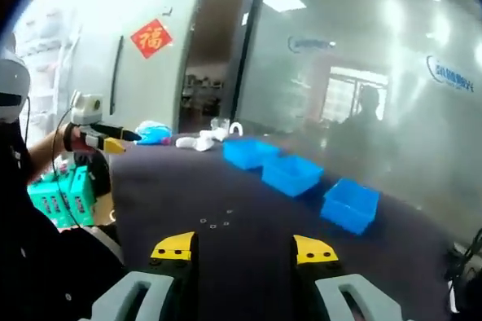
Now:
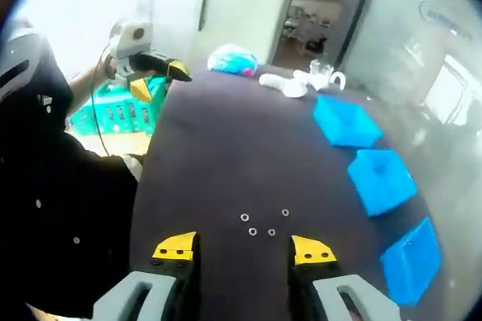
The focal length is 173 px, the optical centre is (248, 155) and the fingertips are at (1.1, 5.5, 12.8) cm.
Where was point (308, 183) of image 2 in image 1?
[236, 195]
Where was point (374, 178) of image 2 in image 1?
[286, 176]
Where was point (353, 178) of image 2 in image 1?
[269, 182]
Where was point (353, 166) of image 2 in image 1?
[265, 174]
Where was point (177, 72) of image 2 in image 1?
[129, 135]
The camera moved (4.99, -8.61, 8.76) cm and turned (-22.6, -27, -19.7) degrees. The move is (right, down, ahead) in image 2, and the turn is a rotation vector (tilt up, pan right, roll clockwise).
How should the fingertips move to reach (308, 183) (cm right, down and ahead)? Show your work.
In image 1: (236, 195)
Lens distortion: small
Without the rotation = (236, 195) rotated by (22.6, 27, 19.7) degrees = (319, 134)
Shift in y = 134 - 183 = -49 px
Pixels from centre = 134 - 155 = -21 px
Depth = (focal length × move down - pixels from centre × move ahead) / shift = (173 × (-8.61) - (-21) × 8.76) / (-49) = (-1489.53 - (-183.96)) / (-49) = -1305.57 / (-49) = 26.6 cm
Right of the camera ≈ 9.7 cm
Down from the camera ≈ 4.6 cm
Offset = (right, down, depth) - fingertips = (9.7, 4.6, 26.6) - (1.1, 5.5, 12.8) = (8.6, -0.9, 13.8) cm
Between the fingers? no
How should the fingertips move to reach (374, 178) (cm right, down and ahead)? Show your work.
In image 1: (286, 176)
Lens distortion: too large to triangulate
Depth ≈ 23.1 cm
Right of the camera ≈ 21.0 cm
Down from the camera ≈ 3.9 cm
Offset = (right, down, depth) - fingertips = (21.0, 3.9, 23.1) - (1.1, 5.5, 12.8) = (19.9, -1.6, 10.3) cm
Between the fingers? no
